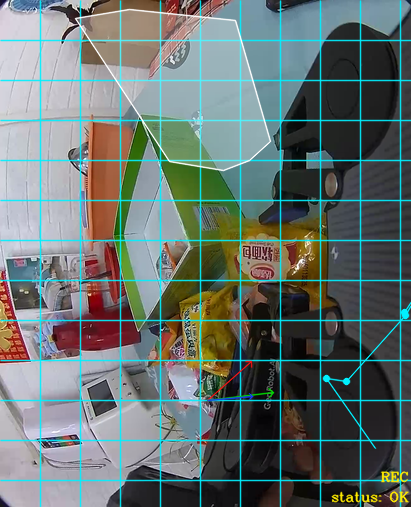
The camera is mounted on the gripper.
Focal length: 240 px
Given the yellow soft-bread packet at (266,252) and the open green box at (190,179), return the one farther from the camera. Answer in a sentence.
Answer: Of the yellow soft-bread packet at (266,252) and the open green box at (190,179), the camera is farther from the open green box.
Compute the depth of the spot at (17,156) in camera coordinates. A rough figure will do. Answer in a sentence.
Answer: Seen from the camera, the spot at (17,156) lies at a depth of 51 centimeters.
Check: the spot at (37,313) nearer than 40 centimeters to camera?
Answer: no
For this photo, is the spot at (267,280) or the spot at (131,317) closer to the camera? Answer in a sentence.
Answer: Depth-wise, of the spot at (267,280) and the spot at (131,317), the nearer is the spot at (267,280).
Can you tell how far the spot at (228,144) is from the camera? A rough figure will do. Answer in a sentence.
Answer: The range from the camera to the spot at (228,144) is 23 centimeters.
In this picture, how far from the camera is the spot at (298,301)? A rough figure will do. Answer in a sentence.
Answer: Seen from the camera, the spot at (298,301) lies at a depth of 9 centimeters.
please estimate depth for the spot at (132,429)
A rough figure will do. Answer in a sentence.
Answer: Seen from the camera, the spot at (132,429) lies at a depth of 66 centimeters.
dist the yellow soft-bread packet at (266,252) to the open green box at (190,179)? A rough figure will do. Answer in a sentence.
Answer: Taking depth into account, the yellow soft-bread packet at (266,252) and the open green box at (190,179) are 12 centimeters apart.
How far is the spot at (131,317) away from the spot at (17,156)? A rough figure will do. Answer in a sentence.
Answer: The 3D distance between the spot at (131,317) and the spot at (17,156) comes to 65 centimeters.
